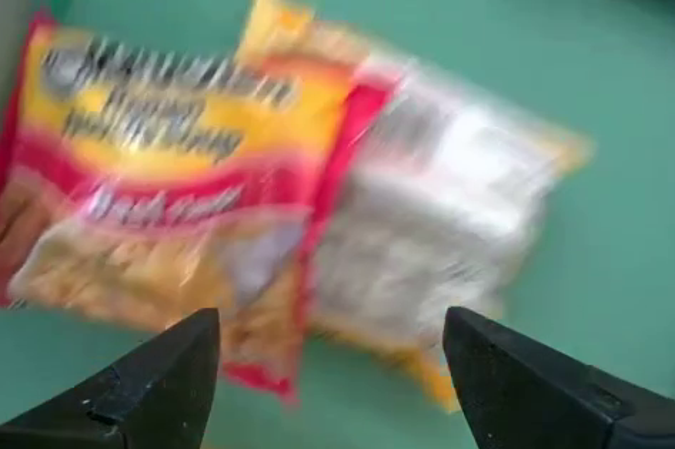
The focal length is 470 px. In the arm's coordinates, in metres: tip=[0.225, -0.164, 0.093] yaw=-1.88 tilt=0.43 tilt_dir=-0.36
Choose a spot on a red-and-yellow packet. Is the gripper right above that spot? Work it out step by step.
Red-and-yellow packet: at (153, 200)
Spot straight below the gripper: (320, 315)
Error right in the picture ≈ -0.055 m
Error up in the picture ≈ 0.038 m
Picture right, in the arm's axes = (cos(yaw), sin(yaw)) = (cos(-1.88), sin(-1.88)) = (-0.304, -0.953)
Picture up, in the arm's axes = (-sin(yaw), cos(yaw)) = (0.953, -0.304)
Move = error right × picture right + error up × picture up = -0.055 × (-0.304, -0.953) + 0.038 × (0.953, -0.304) = (0.053, 0.041) m
Goal = tip + move = (0.225, -0.164) + (0.053, 0.041) = (0.278, -0.123) m
Length of the move = √(0.053² + 0.041²) = 0.067 m
Lined up (within 0.02 m)? 0.067 ≥ 0.02, so no
